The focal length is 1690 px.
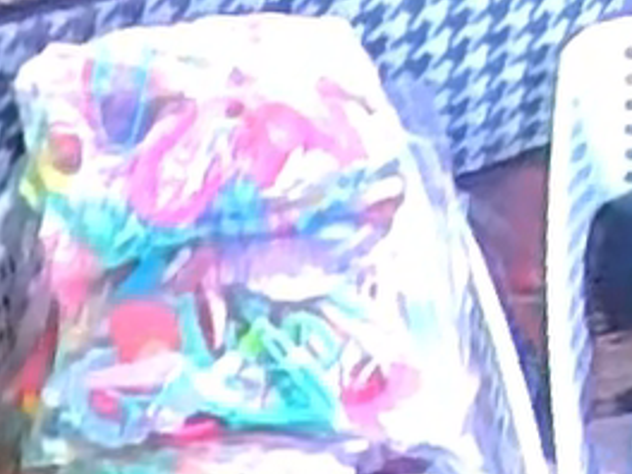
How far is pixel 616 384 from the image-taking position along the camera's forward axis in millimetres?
675

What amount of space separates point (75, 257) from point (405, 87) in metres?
0.217

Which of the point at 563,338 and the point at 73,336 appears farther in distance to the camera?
the point at 563,338

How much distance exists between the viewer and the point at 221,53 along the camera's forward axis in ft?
1.931

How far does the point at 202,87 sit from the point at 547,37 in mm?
226

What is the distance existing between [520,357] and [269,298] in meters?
0.180

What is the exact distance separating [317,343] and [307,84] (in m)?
0.091

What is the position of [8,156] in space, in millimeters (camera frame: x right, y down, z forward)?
(-128, -33, 710)

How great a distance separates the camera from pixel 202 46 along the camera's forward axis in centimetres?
59.2

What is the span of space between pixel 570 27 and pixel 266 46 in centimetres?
22.0

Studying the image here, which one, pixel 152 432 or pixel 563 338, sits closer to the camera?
pixel 152 432

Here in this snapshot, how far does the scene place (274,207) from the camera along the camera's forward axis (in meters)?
0.586

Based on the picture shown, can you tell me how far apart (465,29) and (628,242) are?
4.75 inches

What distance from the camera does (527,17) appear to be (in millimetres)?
742

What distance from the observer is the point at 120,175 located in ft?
1.879

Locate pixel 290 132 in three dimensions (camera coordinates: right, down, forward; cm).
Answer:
(-0.9, -3.6, 58.4)

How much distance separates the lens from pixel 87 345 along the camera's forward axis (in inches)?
21.94

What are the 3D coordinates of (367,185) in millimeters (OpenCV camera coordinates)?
(18, -18, 590)

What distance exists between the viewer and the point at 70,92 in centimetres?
60.1

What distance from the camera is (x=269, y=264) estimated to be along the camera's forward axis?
1.875 ft
